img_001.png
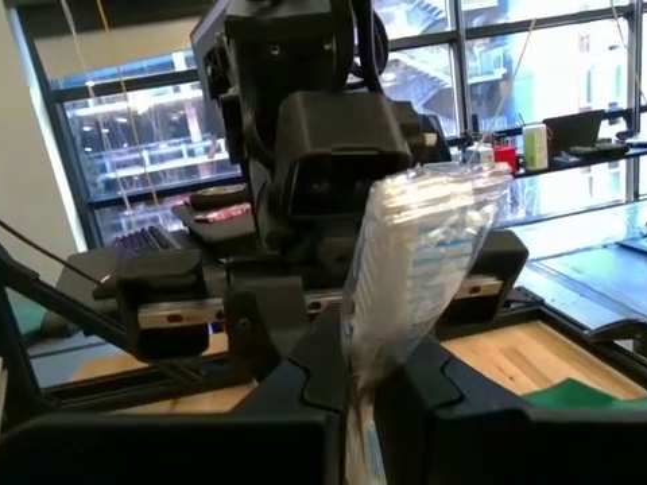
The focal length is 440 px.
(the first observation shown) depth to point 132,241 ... 1.1 m
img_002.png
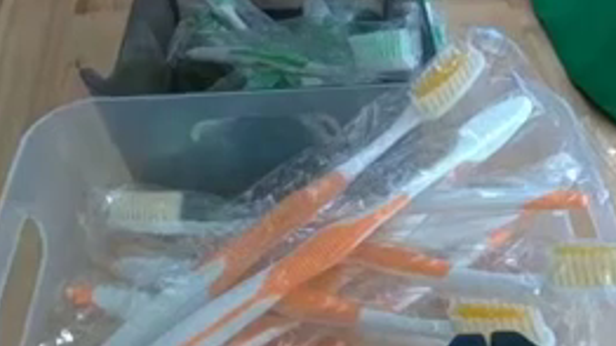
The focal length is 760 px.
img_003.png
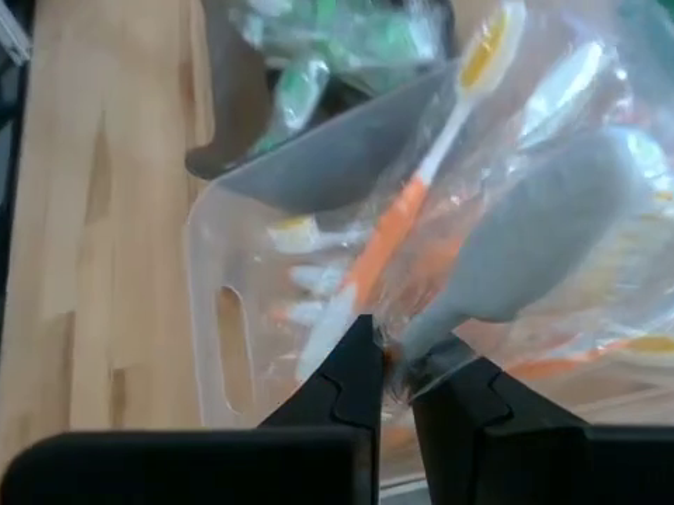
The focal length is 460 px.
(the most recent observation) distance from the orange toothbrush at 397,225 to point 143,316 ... 0.2 m
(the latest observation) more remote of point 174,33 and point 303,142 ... Point 174,33
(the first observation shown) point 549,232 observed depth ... 3.6 m
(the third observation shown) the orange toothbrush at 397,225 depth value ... 0.2 m
